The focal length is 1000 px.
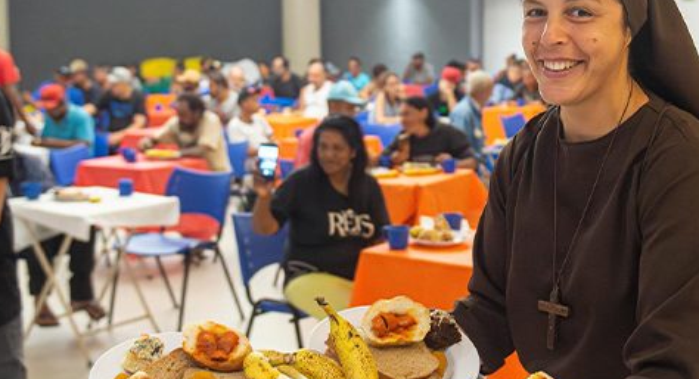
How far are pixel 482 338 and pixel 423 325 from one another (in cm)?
21

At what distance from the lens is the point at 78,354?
509 cm

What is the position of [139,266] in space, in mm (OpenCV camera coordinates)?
(-1477, 539, 7080)

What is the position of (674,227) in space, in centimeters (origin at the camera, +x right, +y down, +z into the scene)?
(41, 5, 125)

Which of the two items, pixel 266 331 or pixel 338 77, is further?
pixel 338 77

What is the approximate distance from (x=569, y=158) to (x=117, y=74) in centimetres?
981

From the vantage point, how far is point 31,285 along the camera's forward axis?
5.37m

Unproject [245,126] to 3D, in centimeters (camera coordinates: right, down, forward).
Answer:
(-86, -53, 833)

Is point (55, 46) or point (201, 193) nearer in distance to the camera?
point (201, 193)

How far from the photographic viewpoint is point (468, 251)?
3.92 m

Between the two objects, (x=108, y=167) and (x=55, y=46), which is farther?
(x=55, y=46)

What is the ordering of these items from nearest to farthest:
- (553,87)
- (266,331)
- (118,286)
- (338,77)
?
(553,87) → (266,331) → (118,286) → (338,77)

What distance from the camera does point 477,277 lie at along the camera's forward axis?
63.5 inches

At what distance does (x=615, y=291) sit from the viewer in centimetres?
136

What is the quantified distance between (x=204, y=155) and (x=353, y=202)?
120 inches

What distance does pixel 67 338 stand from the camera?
5.39 metres

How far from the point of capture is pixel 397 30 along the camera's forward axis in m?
21.4

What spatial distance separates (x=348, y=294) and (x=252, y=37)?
16310 mm

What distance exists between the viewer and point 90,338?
5.37 meters

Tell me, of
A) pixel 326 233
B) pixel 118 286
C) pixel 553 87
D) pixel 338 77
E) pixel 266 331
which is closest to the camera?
pixel 553 87

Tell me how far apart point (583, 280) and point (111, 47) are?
17.5m

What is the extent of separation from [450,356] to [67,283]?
5.20 meters

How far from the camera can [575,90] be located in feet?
4.39
